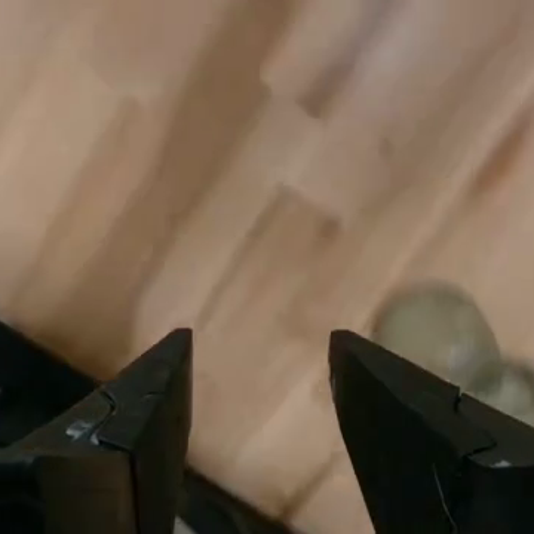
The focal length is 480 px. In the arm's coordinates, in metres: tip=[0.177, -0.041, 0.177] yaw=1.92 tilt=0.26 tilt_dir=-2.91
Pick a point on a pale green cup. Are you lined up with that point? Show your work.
Pale green cup: pixel (442, 334)
Spot straight below the gripper: (224, 275)
Gap right in the picture ~ 0.138 m
Gap up in the picture ~ -0.039 m
Picture right, in the arm's axes = (cos(yaw), sin(yaw)) = (cos(1.92), sin(1.92)) = (-0.342, 0.940)
Picture up, in the arm's axes = (-sin(yaw), cos(yaw)) = (-0.940, -0.342)
Move = gap right * picture right + gap up * picture up = 0.138 * (-0.342, 0.940) + (-0.039) * (-0.940, -0.342) = (-0.011, 0.143) m
Target = tip + move = (0.177, -0.041) + (-0.011, 0.143) = (0.166, 0.102) m
Length of the move = sqrt((-0.011)**2 + 0.143**2) = 0.143 m
Lined up (within 0.02 m)? 0.143 >= 0.02, so no
